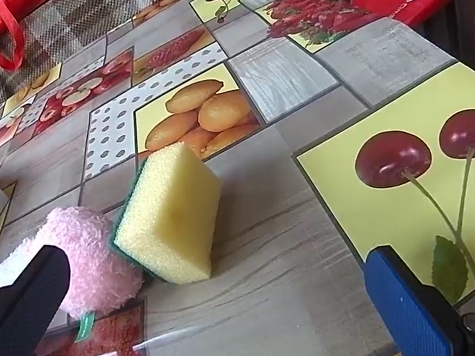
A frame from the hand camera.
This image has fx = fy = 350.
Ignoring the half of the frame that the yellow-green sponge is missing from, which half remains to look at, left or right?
left

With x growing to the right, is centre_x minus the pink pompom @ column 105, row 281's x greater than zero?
yes

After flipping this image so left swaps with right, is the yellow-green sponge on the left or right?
right

